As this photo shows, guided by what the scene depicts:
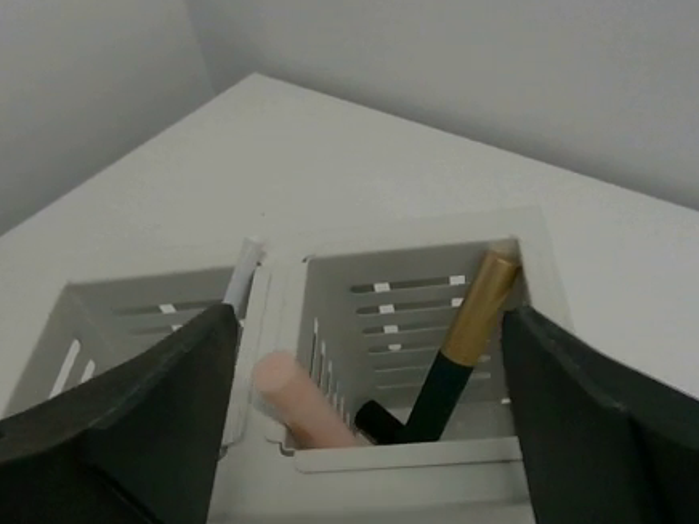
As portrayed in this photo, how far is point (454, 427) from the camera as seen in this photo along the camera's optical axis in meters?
0.286

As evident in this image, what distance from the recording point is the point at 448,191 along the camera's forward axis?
1.448ft

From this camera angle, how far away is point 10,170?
582 mm

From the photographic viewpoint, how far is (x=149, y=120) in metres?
0.669

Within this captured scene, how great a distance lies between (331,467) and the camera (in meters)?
0.170

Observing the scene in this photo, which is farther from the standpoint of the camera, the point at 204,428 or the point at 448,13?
the point at 448,13

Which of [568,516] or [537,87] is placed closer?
[568,516]

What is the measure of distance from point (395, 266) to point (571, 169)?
269mm

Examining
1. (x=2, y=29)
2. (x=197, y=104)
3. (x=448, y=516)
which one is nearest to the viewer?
(x=448, y=516)

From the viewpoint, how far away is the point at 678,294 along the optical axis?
0.345m

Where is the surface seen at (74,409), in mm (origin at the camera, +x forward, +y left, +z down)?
(91, 38, 21)

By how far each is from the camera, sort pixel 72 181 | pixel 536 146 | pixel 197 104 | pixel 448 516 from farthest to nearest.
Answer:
pixel 197 104, pixel 72 181, pixel 536 146, pixel 448 516

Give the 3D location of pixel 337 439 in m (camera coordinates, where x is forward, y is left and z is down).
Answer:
(0.189, 0.003, 0.052)

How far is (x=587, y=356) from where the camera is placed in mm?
110

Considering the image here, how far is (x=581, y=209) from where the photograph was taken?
40.5 centimetres

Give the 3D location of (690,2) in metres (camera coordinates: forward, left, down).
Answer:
(0.319, -0.182, -0.138)

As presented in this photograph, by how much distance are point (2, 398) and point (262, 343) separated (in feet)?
0.278

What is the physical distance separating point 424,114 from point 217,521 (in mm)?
403

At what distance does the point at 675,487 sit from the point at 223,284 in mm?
187

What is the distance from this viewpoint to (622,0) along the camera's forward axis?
1.126 ft

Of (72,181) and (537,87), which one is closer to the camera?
(537,87)

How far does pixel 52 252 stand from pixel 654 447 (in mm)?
474

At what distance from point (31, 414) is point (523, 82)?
1.315 feet
